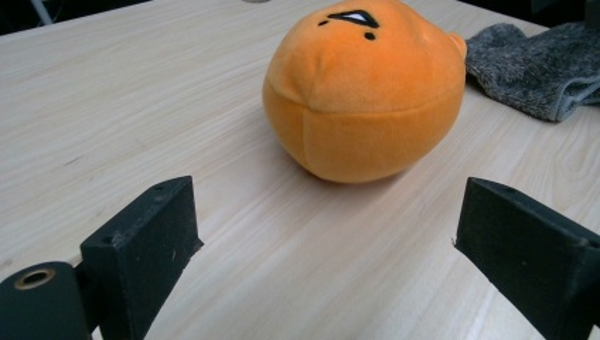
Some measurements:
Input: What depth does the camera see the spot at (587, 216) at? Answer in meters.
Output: About 0.213 meters.
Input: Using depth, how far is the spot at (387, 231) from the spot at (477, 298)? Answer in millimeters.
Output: About 61 millimeters.
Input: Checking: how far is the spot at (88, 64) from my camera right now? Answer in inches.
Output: About 12.6 inches.
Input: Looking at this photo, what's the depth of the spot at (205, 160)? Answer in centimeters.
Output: About 23.3 centimeters.
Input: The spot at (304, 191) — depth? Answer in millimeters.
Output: About 217 millimeters.
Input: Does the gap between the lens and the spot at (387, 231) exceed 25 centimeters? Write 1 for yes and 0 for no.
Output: 0
